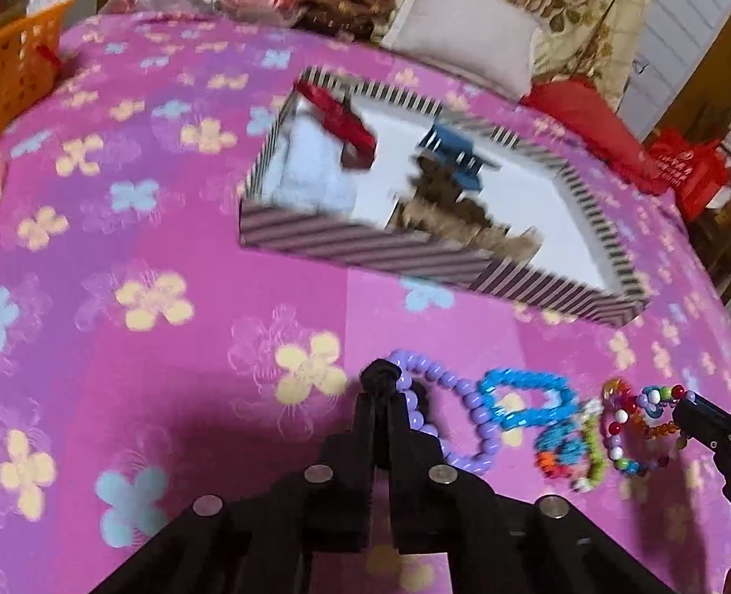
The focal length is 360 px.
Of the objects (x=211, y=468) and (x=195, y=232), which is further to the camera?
(x=195, y=232)

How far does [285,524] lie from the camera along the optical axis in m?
0.060

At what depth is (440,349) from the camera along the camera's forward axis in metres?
0.197

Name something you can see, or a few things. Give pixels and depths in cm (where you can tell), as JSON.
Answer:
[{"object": "black scrunchie", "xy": [379, 373], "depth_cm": 12.9}, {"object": "purple bead bracelet", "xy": [473, 406]}, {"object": "striped box", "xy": [358, 242], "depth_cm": 19.4}]

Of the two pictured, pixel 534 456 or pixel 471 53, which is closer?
pixel 534 456

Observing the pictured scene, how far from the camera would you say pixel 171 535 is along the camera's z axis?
52mm

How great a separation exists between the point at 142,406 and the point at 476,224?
22.2 centimetres

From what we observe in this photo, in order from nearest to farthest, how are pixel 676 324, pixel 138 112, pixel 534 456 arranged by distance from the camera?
1. pixel 534 456
2. pixel 138 112
3. pixel 676 324

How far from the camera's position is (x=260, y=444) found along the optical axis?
0.140m

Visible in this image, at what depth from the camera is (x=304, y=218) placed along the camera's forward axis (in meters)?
0.180

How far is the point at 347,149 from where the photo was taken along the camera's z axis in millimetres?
268

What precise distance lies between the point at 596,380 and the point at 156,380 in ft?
0.924

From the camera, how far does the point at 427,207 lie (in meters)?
0.210

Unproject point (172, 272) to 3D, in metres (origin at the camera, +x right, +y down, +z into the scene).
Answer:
(-0.106, -0.014, 0.174)

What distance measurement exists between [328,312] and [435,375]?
0.066 m

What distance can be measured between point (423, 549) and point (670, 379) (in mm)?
357

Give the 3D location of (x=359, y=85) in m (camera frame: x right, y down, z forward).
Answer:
(-0.009, -0.216, 0.318)

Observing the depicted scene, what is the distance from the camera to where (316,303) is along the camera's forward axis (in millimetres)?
191
